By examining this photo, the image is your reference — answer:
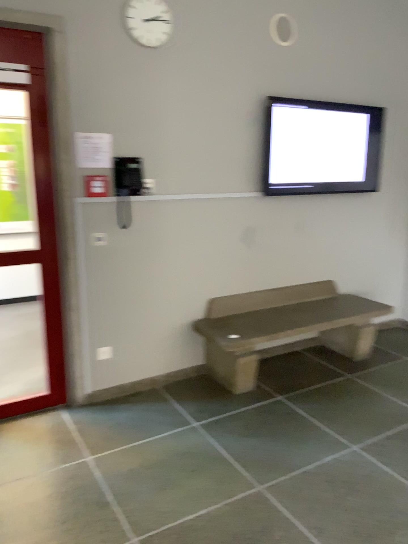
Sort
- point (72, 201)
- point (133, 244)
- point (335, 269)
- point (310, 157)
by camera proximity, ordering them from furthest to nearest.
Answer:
point (335, 269) → point (310, 157) → point (133, 244) → point (72, 201)

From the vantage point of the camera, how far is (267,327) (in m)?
3.42

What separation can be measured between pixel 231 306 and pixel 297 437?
1195 millimetres

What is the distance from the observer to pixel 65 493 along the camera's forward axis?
2281 millimetres

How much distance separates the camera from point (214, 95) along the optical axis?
3268mm

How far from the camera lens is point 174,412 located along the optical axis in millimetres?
3037

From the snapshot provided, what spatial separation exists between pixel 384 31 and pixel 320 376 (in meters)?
3.01

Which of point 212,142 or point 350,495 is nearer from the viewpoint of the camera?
point 350,495

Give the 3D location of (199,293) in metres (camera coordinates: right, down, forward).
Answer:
(-0.03, 0.21, 3.55)

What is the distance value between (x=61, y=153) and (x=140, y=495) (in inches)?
78.9

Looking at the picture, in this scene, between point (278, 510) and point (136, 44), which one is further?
point (136, 44)

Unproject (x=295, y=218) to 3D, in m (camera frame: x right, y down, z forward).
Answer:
(0.79, -0.40, 3.89)

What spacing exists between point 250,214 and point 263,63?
113 cm

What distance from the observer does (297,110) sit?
140 inches

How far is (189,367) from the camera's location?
357 cm

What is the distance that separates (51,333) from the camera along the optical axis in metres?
3.01

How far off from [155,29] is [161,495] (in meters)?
2.71

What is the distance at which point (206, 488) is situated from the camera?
232cm

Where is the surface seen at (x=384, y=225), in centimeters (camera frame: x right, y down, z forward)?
(169, -38, 424)

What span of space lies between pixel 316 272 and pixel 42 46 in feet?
9.19

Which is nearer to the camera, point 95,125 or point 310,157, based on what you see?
point 95,125

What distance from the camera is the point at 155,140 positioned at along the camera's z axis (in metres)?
3.13

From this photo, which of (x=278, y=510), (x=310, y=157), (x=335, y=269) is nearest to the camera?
(x=278, y=510)
